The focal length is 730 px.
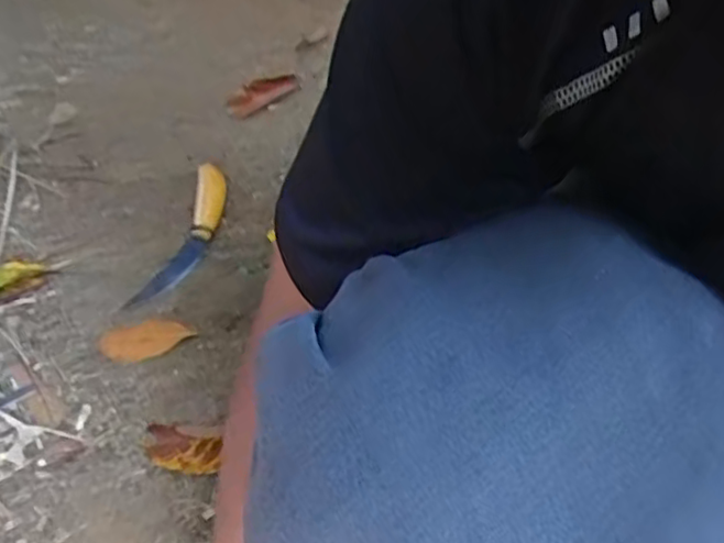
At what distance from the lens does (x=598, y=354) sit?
20.8cm

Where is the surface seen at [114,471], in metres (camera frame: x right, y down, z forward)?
(-0.227, 0.184, 0.667)

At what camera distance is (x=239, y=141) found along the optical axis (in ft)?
3.214

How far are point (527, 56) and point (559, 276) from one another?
0.071 meters

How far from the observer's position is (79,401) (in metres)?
0.714

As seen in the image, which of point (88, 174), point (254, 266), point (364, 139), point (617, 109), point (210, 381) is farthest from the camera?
point (88, 174)

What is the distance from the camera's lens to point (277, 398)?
219 mm

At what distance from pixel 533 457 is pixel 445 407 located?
0.025 m

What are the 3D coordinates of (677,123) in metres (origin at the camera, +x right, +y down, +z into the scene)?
(0.095, -0.044, 0.218)

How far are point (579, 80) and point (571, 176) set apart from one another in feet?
0.149

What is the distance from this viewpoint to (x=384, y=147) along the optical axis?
0.934 feet

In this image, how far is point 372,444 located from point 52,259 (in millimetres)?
765

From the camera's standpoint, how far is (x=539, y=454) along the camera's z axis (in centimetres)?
17.9

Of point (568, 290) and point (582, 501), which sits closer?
point (582, 501)

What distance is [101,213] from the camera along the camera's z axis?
3.039ft

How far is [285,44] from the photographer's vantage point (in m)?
1.168

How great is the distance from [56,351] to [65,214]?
0.775 feet

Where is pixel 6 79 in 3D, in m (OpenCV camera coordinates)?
(-0.578, -0.312, 1.178)

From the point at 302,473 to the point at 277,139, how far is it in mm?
852

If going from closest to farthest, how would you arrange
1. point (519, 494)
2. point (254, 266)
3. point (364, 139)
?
point (519, 494) → point (364, 139) → point (254, 266)

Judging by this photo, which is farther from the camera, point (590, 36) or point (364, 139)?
point (364, 139)

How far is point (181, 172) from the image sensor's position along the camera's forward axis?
96.7 centimetres

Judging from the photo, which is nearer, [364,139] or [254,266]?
[364,139]
